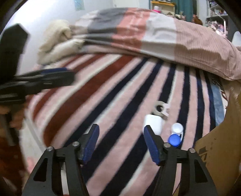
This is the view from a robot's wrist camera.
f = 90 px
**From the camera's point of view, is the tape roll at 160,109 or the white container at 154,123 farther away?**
The tape roll.

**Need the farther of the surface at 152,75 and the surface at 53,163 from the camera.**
The surface at 152,75.

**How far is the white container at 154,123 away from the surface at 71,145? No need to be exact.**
16 cm.

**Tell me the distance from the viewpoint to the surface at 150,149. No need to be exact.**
8 cm.

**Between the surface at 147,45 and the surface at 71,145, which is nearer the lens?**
The surface at 71,145.

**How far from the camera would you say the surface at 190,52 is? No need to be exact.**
26 cm.

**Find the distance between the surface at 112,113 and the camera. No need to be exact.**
23 cm.

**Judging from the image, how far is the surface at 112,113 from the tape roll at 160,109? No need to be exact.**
12 cm.

